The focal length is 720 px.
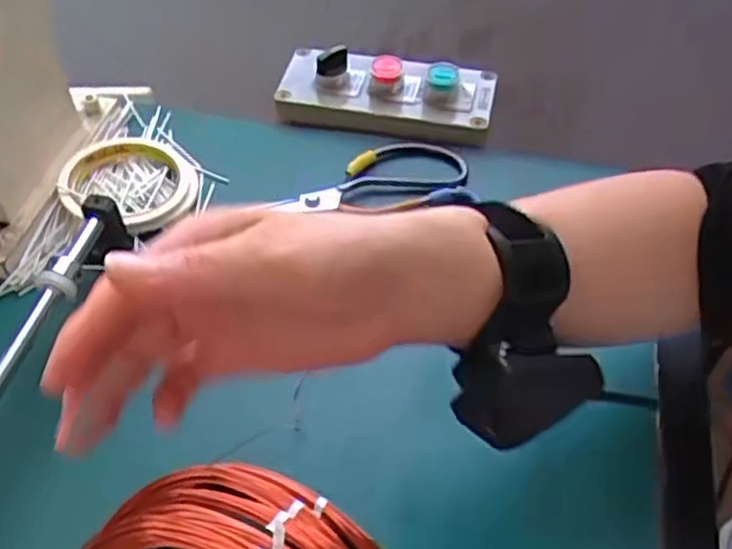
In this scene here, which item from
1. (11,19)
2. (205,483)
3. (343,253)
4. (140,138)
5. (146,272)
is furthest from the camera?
(140,138)

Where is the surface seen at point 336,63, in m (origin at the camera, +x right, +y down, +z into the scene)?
(-0.025, -0.178, 0.609)

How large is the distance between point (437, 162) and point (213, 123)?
0.671 ft

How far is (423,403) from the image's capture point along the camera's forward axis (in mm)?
389

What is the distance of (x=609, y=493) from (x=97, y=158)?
0.417 meters

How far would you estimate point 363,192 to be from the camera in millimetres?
547

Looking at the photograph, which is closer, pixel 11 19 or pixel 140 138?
pixel 11 19

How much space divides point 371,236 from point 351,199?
28.8 cm

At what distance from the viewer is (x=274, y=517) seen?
1.199 feet

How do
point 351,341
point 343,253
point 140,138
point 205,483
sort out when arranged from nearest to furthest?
point 343,253
point 351,341
point 205,483
point 140,138

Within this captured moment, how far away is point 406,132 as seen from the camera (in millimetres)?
590

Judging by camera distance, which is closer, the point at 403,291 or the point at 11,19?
the point at 403,291

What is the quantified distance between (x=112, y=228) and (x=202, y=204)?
2.77 inches

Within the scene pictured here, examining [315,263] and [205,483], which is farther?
[205,483]

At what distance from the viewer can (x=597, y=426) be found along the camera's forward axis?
1.247 ft

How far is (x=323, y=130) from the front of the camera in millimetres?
610

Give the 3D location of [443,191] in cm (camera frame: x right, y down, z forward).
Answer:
(5.7, -6.2, 54.0)

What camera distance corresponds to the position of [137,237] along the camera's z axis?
498mm

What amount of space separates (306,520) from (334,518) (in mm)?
16

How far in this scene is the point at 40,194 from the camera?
1.673 feet

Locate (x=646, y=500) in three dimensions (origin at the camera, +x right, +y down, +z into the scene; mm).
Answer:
(148, 120, 388)

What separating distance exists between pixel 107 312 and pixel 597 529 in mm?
290

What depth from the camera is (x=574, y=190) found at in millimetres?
336
